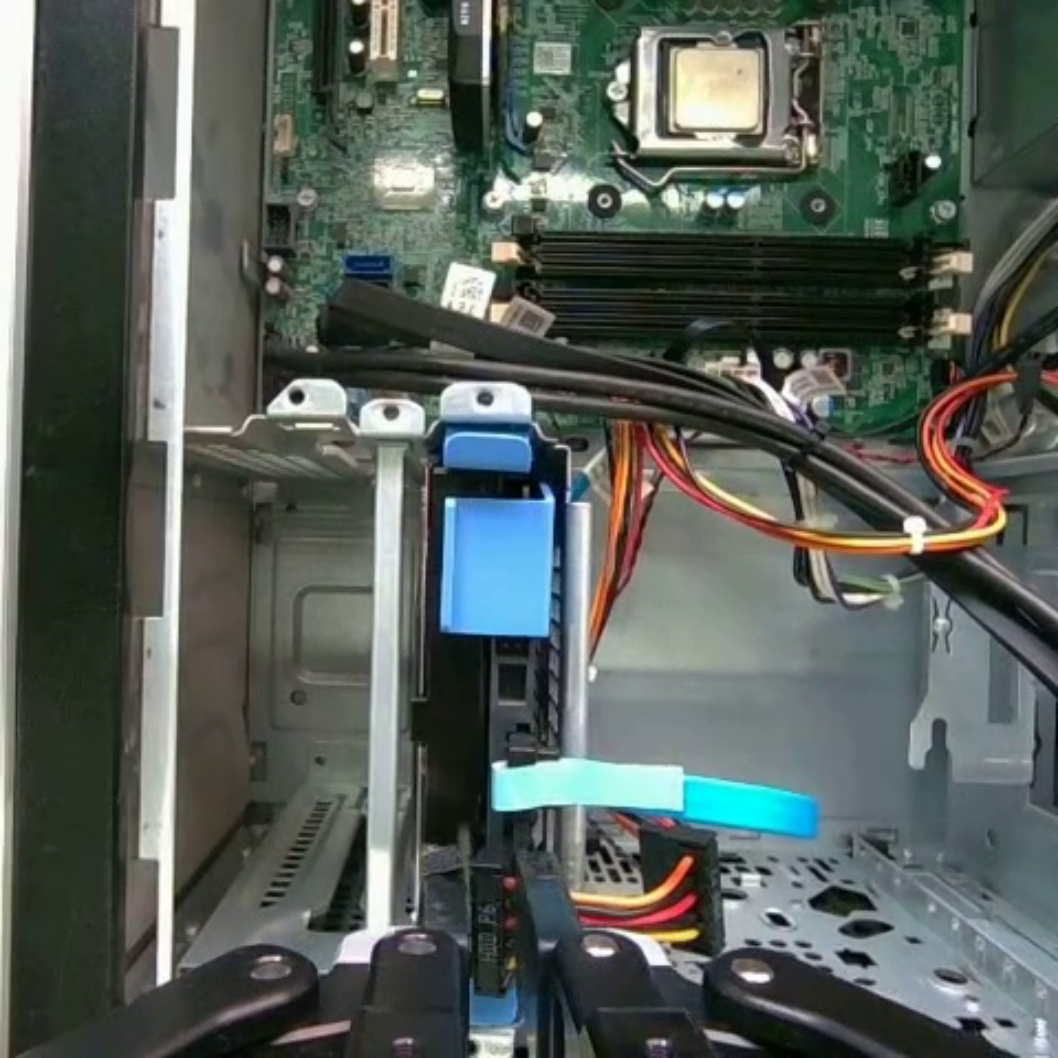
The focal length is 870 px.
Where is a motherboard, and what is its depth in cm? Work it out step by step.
Position in the image: (646, 175)
Opposite edges: (267, 217), (957, 217)
Apparent span = 957 - 267 = 690 px
Actual span ~ 24.2 cm
Distance = focal length * actual span / apparent span = 870 * 24.2 / 690 = 30.5 cm
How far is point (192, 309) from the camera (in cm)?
24.9
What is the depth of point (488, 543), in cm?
16.6
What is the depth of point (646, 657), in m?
0.322
